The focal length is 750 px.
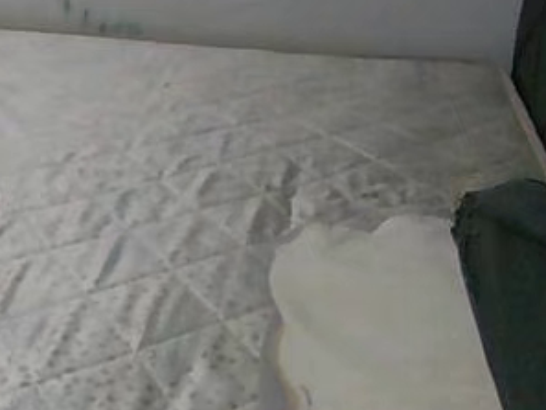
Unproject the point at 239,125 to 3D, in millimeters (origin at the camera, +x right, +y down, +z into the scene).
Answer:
(-52, -119, 1128)

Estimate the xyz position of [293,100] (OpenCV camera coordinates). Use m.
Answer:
(0.029, -0.170, 1.222)

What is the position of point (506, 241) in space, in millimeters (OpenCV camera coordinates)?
(28, 4, 96)

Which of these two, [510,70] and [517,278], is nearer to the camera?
[517,278]

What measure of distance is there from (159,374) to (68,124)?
0.546 meters

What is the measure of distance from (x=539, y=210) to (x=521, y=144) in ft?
3.511

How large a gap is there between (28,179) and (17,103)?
10.42 inches

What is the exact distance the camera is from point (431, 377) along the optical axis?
0.450m

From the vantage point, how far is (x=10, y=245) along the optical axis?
80.9 centimetres

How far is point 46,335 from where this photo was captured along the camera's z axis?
0.691 meters

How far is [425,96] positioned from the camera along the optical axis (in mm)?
1257

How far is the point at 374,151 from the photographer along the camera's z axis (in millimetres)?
1073

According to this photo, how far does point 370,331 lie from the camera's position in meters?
0.514

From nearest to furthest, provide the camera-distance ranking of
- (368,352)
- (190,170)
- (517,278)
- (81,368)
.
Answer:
1. (517,278)
2. (368,352)
3. (81,368)
4. (190,170)

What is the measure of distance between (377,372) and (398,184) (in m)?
0.550

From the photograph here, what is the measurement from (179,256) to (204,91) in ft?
1.583

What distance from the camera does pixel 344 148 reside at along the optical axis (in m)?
1.079

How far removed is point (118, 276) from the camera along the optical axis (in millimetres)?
781

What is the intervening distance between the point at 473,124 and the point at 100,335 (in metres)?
0.701

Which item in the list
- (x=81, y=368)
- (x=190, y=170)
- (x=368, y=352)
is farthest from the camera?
(x=190, y=170)

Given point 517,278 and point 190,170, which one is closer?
point 517,278

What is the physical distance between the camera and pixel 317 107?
119.7cm
